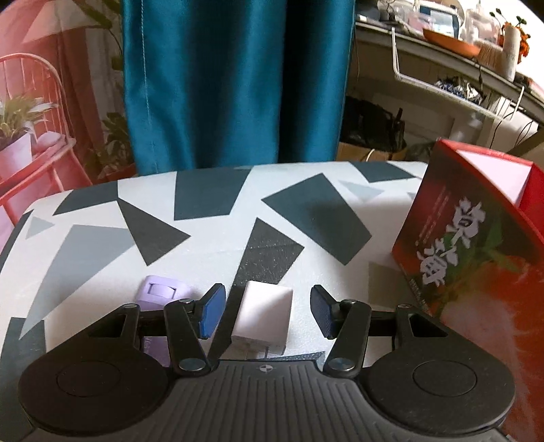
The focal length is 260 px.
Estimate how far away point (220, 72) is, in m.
0.271
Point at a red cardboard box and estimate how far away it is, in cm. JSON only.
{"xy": [469, 247], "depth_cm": 13.6}
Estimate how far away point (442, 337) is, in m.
0.062
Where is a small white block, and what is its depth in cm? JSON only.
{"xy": [261, 327], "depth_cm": 15.8}
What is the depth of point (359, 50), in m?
0.813
